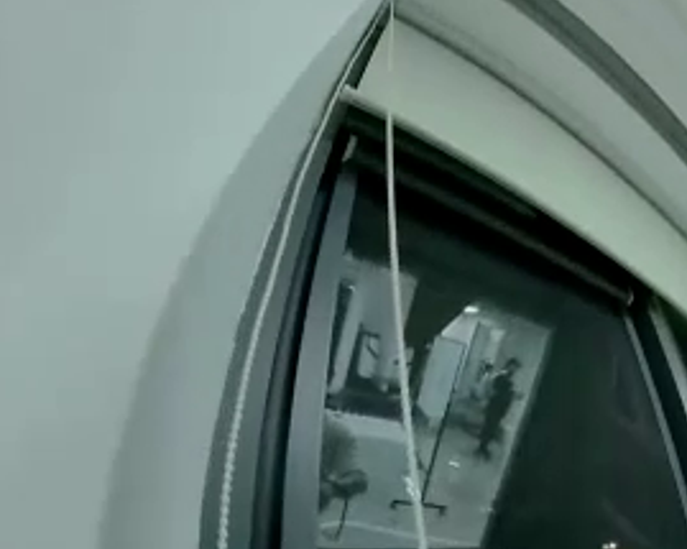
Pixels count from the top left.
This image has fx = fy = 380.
> Do you think pixel (266, 356) or pixel (435, 274) is closer to the camera? Reply in plain English.
When pixel (266, 356) and pixel (435, 274) are compared by distance to the camera, the closer is pixel (266, 356).
> Could you work out the distance between pixel (266, 356) and pixel (402, 486)? Roughly is fine. Reply in plain English.
The straight-line distance between pixel (266, 356) and pixel (402, 486) is 17 centimetres.
> Camera-to-pixel (670, 169) range? Roughly is fine. Reply in plain English.
Pixel (670, 169) appears at a camera distance of 105 centimetres.
